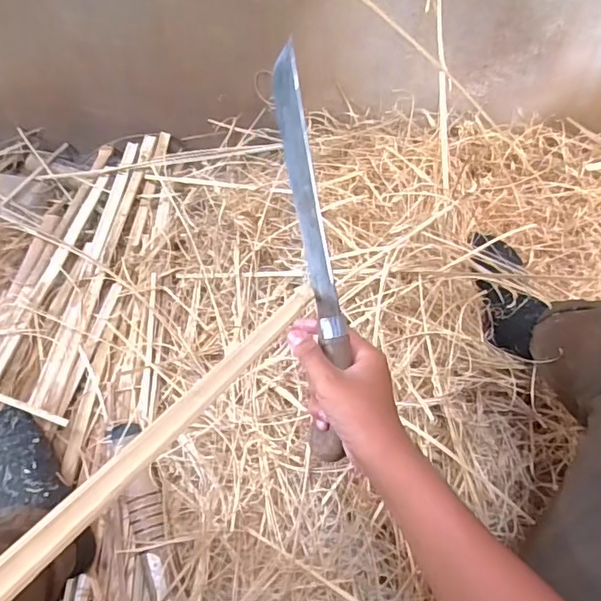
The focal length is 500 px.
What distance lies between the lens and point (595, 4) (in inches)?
29.53

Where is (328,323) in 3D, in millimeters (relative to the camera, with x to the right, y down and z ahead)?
(26, 21, 459)

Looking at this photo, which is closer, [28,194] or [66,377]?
[66,377]

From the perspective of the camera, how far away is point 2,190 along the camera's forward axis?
40.52 inches

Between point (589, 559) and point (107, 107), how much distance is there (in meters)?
1.077

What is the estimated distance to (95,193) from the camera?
3.228ft

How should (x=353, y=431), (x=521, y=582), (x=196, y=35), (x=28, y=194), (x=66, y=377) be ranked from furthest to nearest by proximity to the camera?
(x=28, y=194), (x=196, y=35), (x=66, y=377), (x=353, y=431), (x=521, y=582)

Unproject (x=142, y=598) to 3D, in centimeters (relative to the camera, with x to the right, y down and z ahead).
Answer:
(-20.9, 39.4, 66.5)

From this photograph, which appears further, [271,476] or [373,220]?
[373,220]

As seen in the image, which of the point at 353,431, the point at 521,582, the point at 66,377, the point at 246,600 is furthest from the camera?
the point at 66,377

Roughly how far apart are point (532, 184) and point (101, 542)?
2.936 ft

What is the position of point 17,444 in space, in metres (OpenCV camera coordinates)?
(-0.381, 0.195, 0.677)

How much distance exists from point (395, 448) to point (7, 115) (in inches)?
42.47

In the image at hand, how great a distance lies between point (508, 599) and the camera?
0.330 m

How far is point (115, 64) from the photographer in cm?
94.7

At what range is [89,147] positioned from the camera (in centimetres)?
111.4

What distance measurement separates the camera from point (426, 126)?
907mm

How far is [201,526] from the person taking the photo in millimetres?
686

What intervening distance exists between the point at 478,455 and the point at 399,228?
1.103 feet

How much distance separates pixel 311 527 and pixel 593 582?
1.134ft

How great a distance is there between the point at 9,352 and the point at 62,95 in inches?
21.57

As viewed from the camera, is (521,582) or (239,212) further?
(239,212)

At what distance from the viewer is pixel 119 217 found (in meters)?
0.935
